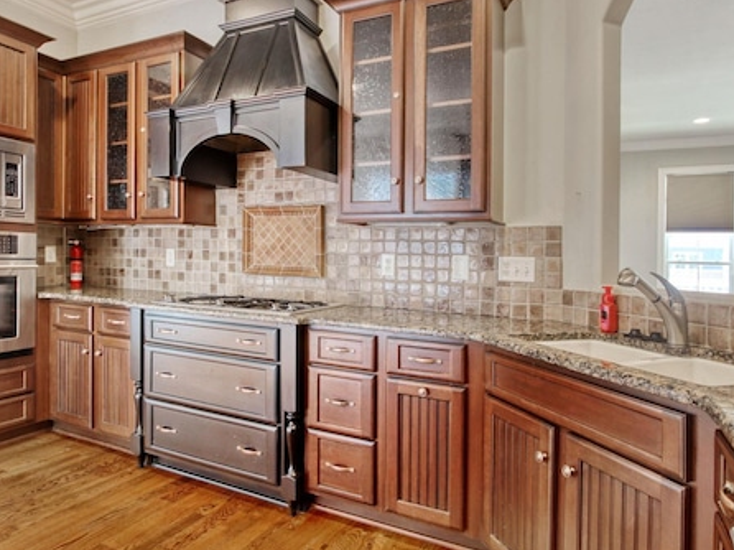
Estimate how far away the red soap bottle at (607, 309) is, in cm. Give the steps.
Opposite edges: (609, 285), (608, 334)
Real size ≈ 19.5 cm
Size in the image = √((609 − 608)² + (334 − 285)²) = 49 px
Focal length ≈ 490 px
Depth = focal length × real size / size in the image = 490 × 19.5 / 49 = 195.0 cm
